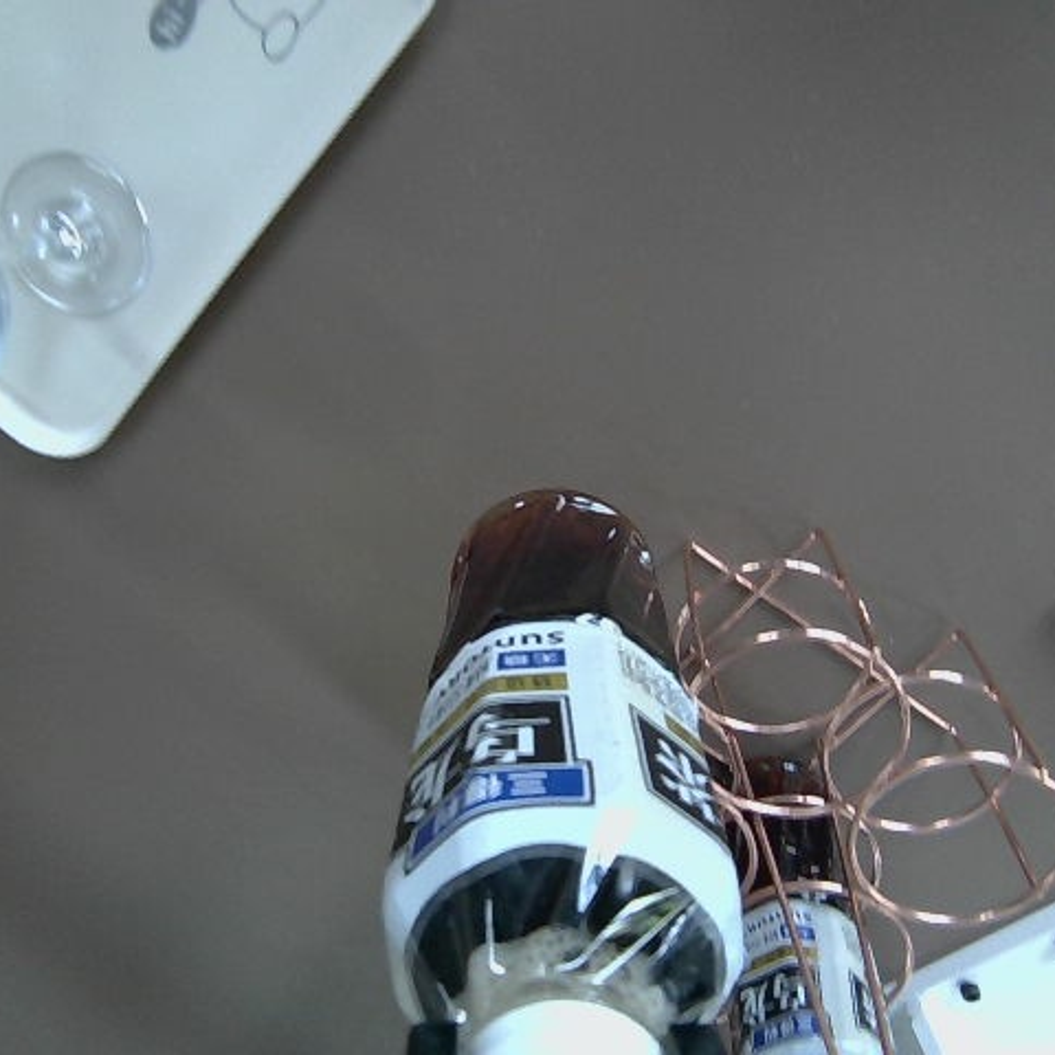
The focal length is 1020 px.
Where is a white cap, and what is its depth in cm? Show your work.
Location: (568, 1020)
Opposite edges: (484, 1027), (642, 1027)
Size in pixels = 642 - 484 = 158 px
True size: about 2.3 cm
Distance from the camera = focal length * true size / size in pixels = 1020 * 2.3 / 158 = 14.8 cm
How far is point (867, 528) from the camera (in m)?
0.479
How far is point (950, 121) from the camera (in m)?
0.403
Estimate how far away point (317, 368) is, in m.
0.477
